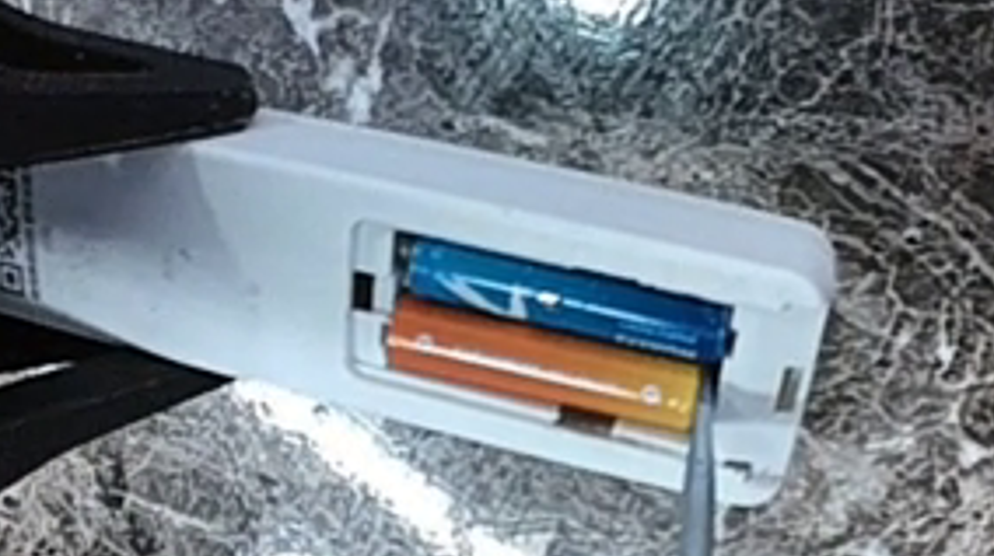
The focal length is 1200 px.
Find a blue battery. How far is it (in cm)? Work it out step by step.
Pixel: (565, 302)
Edge pixels: (403, 264), (731, 337)
Size in pixels = sqrt((731 - 403)**2 + (337 - 264)**2) = 336 px
True size ~ 4.3 cm
Distance = focal length * true size / size in pixels = 1200 * 4.3 / 336 = 15.4 cm
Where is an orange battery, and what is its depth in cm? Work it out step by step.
Pixel: (435, 340)
Edge pixels: (388, 332), (695, 401)
Size in pixels = sqrt((695 - 388)**2 + (401 - 332)**2) = 315 px
True size ~ 4.2 cm
Distance = focal length * true size / size in pixels = 1200 * 4.2 / 315 = 16.0 cm
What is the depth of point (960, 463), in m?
0.237
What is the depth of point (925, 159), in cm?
23.9
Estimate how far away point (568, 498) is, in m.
0.262
